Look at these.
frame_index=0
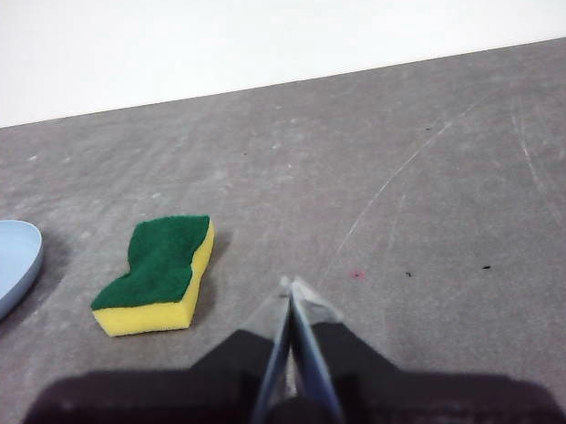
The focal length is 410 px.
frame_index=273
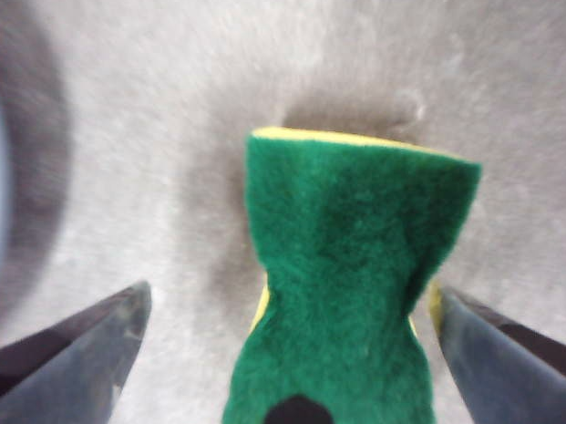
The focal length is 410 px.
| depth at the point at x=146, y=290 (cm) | 12.6 |
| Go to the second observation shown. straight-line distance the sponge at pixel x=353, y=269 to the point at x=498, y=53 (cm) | 9.2 |
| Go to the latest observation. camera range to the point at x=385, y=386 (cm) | 12.3 |
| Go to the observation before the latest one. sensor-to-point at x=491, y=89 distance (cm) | 54.7 |
